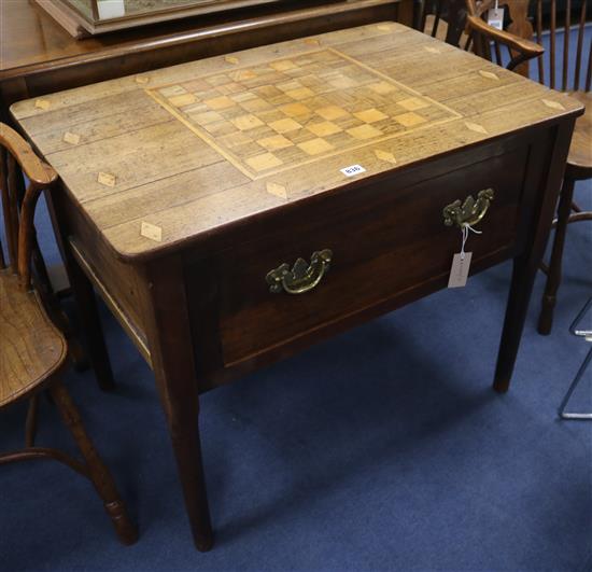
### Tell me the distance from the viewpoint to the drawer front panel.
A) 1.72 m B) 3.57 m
A) 1.72 m

